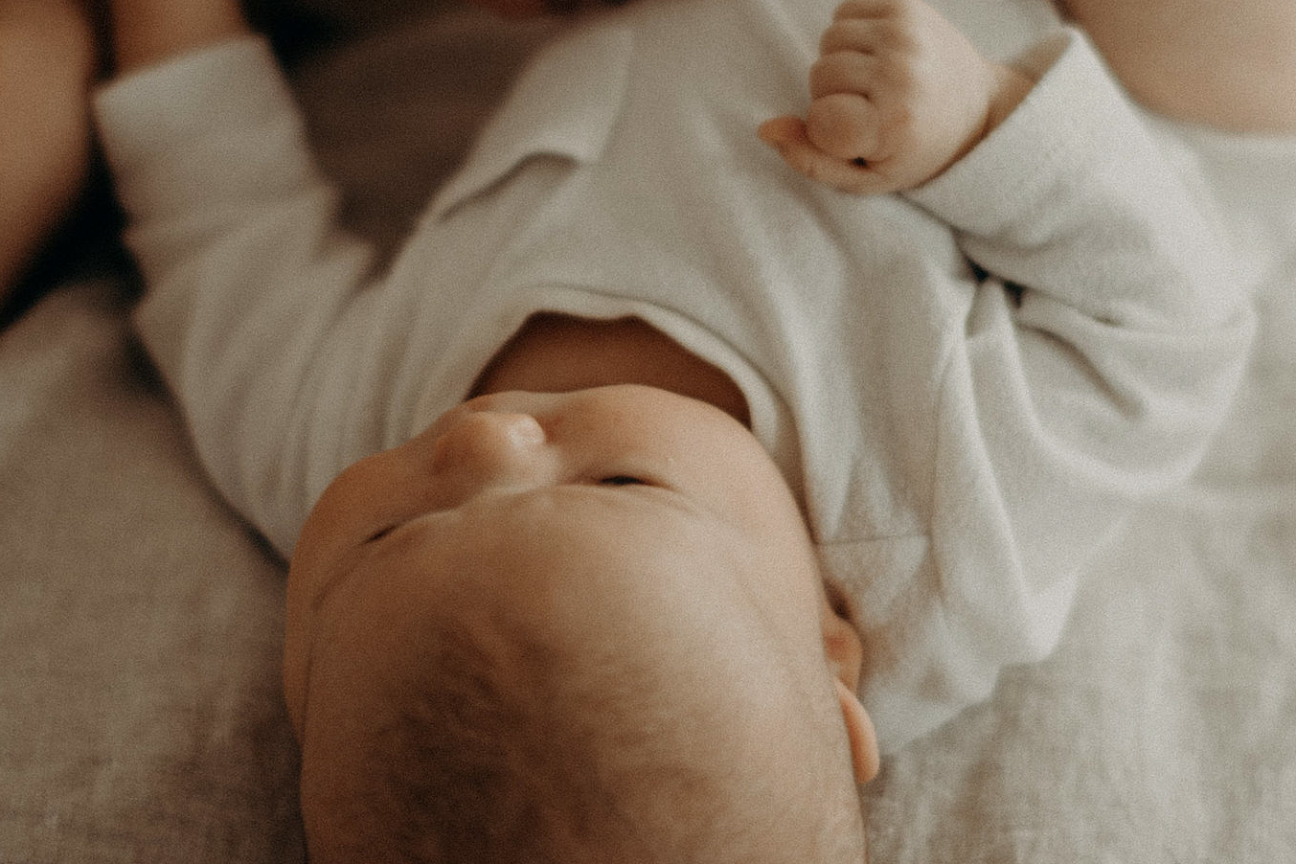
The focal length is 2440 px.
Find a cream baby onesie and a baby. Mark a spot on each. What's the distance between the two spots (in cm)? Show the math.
Cream baby onesie: pixel (769, 276), depth: about 44.6 cm
Baby: pixel (748, 352), depth: about 44.4 cm
Difference in the image plane: about 1.4 cm
Depth difference = 44.6 - 44.4 = 0.2 cm
Distance = sqrt(difference in the image plane^2 + depth difference^2) = sqrt(1.4^2 + 0.2^2) = 1.4 cm
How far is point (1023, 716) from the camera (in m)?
0.45
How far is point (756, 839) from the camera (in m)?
0.39
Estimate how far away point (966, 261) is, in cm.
46.2
